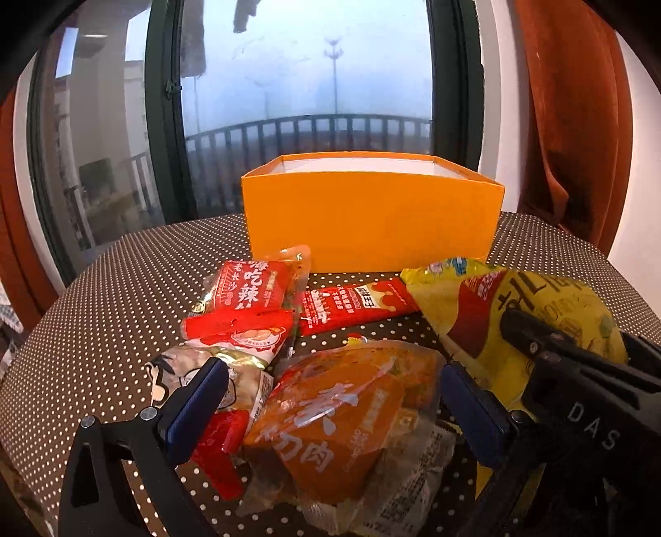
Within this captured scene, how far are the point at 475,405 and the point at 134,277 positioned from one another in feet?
1.45

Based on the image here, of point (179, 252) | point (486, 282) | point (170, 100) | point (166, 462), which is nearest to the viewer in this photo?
point (166, 462)

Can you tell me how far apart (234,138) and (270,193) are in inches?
19.82

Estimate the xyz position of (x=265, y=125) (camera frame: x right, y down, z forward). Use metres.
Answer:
(-0.182, -0.431, 0.559)

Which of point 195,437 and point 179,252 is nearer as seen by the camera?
point 195,437

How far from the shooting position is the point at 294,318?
21.1 cm

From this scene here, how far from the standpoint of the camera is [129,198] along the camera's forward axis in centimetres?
64.8

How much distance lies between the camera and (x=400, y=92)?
1.682 ft

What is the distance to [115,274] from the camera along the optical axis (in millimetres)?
325

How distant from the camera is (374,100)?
20.80 inches

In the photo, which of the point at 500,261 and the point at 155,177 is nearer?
the point at 500,261

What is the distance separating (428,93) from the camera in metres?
0.51

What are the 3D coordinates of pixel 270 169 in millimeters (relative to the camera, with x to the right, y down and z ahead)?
(-90, -168, 327)

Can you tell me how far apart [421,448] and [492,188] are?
10.35 inches

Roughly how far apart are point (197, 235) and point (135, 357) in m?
0.30

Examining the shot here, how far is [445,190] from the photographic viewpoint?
0.756 ft

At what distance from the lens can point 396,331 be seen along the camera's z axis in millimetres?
218

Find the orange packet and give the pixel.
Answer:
(331, 430)
